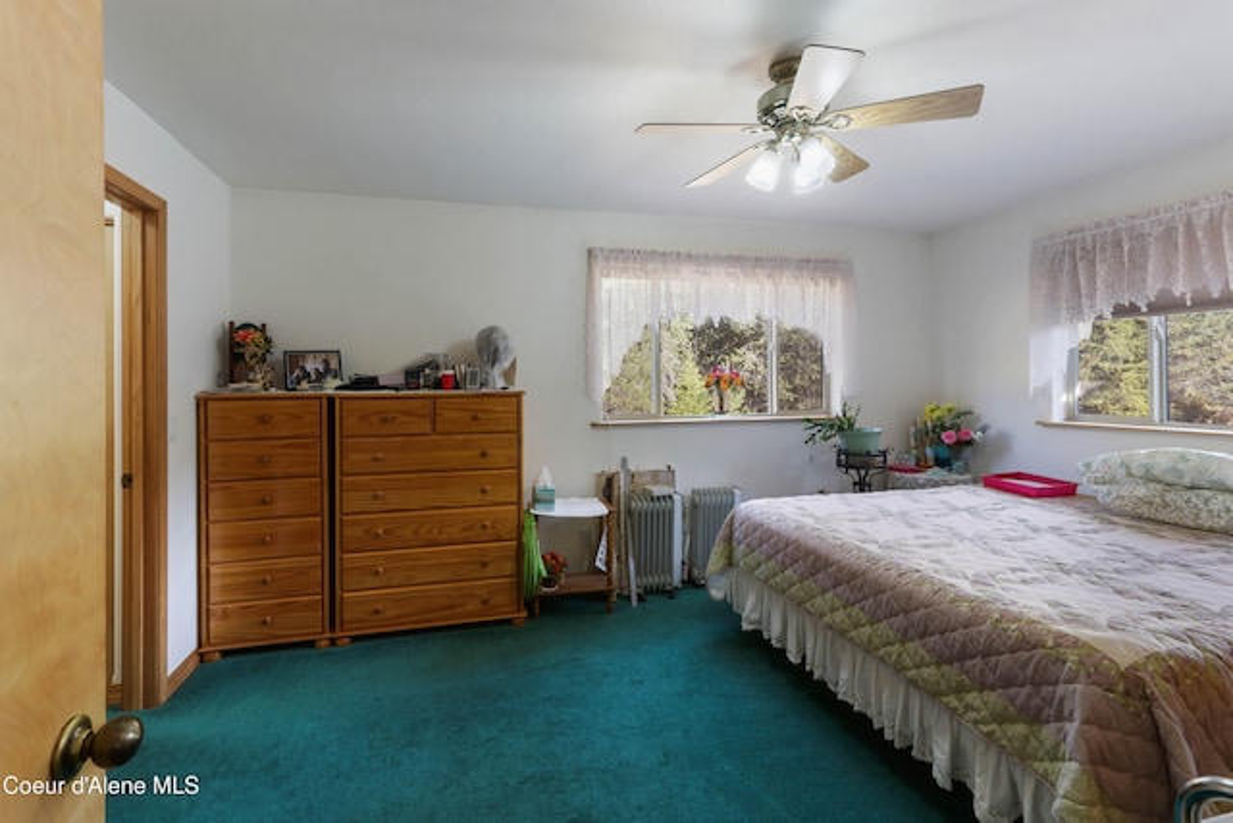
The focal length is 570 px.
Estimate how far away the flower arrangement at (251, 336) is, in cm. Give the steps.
Opposite edges: (230, 339), (272, 339)
Physical size: about 22.4 cm
Size in pixels = 272 - 230 = 42 px
Depth = focal length * physical size / size in pixels = 570 * 22.4 / 42 = 304.0 cm
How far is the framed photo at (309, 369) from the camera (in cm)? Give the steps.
Opposite edges: (283, 369), (342, 369)
Physical size: about 32.7 cm
Size in pixels = 342 - 283 = 59 px
Depth = focal length * physical size / size in pixels = 570 * 32.7 / 59 = 315.9 cm
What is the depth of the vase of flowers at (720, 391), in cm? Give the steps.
Opposite edges: (739, 371), (714, 411)
Physical size: about 33.0 cm
Size in pixels = sqrt((739 - 714)^2 + (411 - 371)^2) = 47 px
Depth = focal length * physical size / size in pixels = 570 * 33.0 / 47 = 400.2 cm
